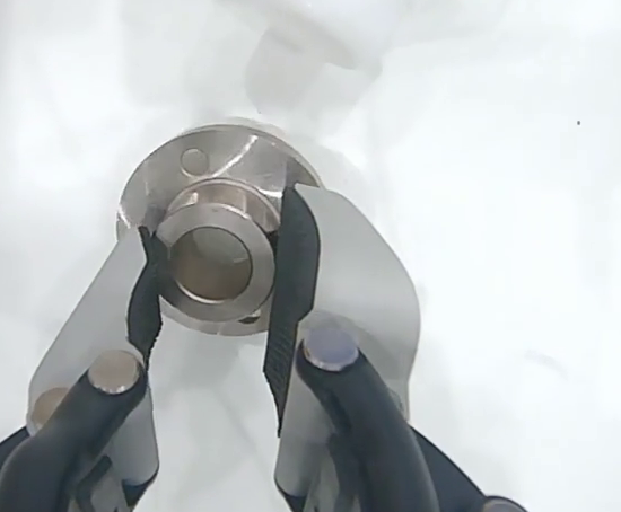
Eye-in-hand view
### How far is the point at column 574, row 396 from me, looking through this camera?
6.6 in

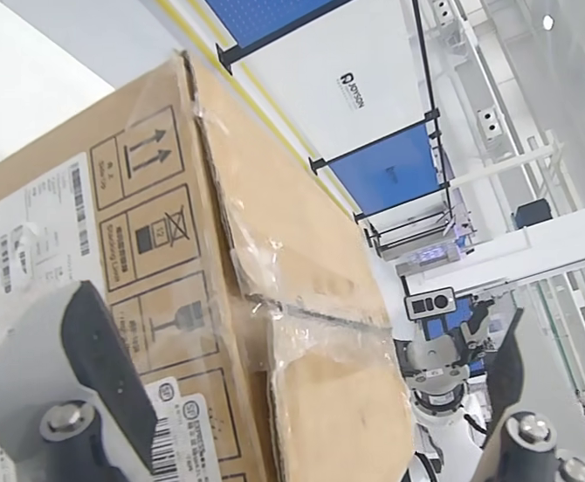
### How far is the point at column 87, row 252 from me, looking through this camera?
6.9 in

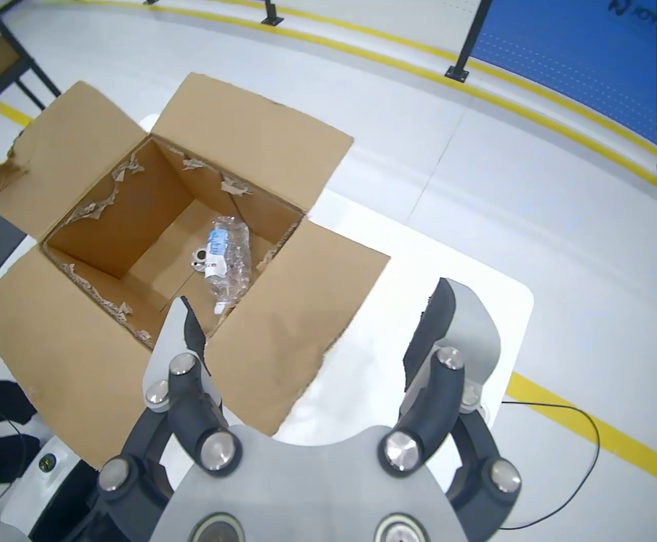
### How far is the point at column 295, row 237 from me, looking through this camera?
11.8 in

